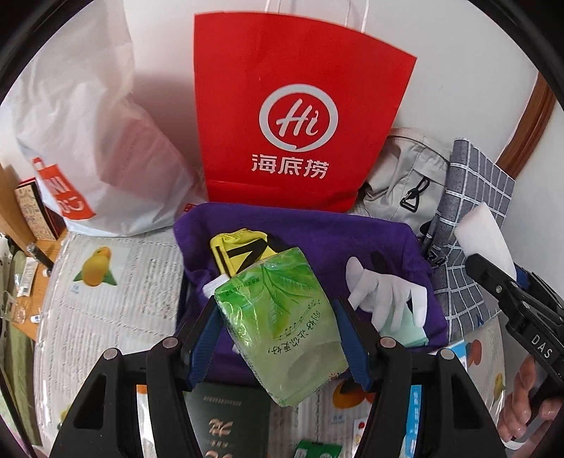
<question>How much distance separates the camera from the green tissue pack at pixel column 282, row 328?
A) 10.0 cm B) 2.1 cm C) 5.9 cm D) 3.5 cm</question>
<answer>A</answer>
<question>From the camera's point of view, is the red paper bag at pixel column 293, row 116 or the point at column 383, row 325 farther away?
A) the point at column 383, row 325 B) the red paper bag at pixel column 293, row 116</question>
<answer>A</answer>
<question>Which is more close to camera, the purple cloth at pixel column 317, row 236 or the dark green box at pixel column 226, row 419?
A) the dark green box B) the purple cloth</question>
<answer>A</answer>
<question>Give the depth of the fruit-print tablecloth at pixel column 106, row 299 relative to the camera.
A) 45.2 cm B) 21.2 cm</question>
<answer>B</answer>
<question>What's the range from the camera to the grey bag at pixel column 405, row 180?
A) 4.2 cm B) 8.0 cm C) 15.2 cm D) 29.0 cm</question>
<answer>D</answer>
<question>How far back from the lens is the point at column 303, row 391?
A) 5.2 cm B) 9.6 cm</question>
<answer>B</answer>
